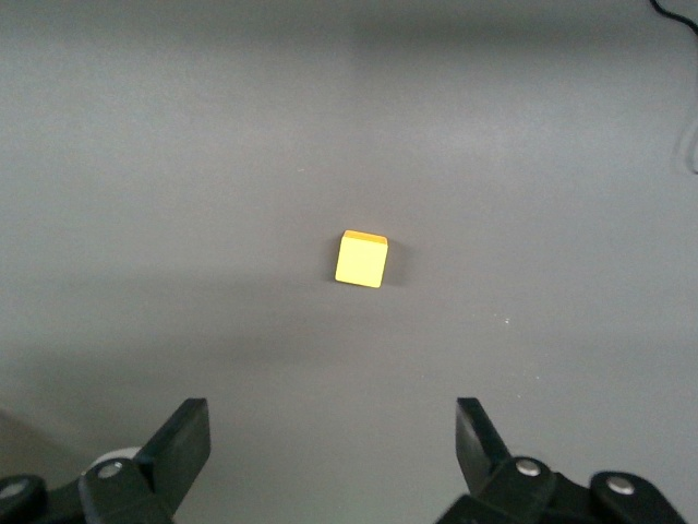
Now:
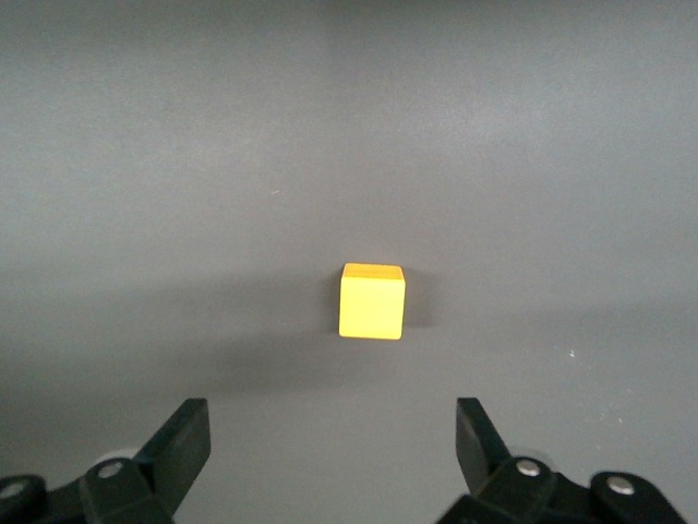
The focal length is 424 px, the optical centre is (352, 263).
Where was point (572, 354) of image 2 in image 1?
[507, 321]
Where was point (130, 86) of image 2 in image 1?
[204, 77]
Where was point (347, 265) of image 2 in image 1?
[347, 231]
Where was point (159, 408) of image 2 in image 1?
[188, 325]
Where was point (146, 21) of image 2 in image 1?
[224, 32]
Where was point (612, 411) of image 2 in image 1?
[532, 369]
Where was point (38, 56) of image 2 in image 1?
[141, 47]
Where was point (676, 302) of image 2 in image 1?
[587, 291]
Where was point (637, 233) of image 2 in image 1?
[563, 235]
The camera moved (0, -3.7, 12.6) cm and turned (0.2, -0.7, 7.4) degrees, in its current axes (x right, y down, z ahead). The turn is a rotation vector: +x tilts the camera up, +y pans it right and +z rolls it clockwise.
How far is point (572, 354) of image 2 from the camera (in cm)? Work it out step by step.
In image 1: (507, 321)
Lens distortion: small
Corrected for the turn = (507, 321) rotated by (-0.2, 0.7, -7.4) degrees = (519, 302)
Parallax in x = 519 - 572 = -53 px
Pixels from centre = 519 - 352 = 167 px
Depth = (focal length * move right - pixels from centre * move ahead) / parallax = (424 * 0 - 167 * 12.6) / (-53) = (0 - 2104.2) / (-53) = -2104.2 / (-53) = 39.7 cm
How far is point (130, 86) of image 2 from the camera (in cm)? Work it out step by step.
In image 1: (204, 77)
Lens distortion: small
Corrected for the turn = (204, 77) rotated by (-0.2, 0.7, -7.4) degrees = (188, 100)
Parallax in x = 188 - 130 = 58 px
Pixels from centre = 188 - 352 = -164 px
Depth = (focal length * move right - pixels from centre * move ahead) / parallax = (424 * 0 - (-164) * 12.6) / 58 = (0 - (-2066.4)) / 58 = 2066.4 / 58 = 35.6 cm
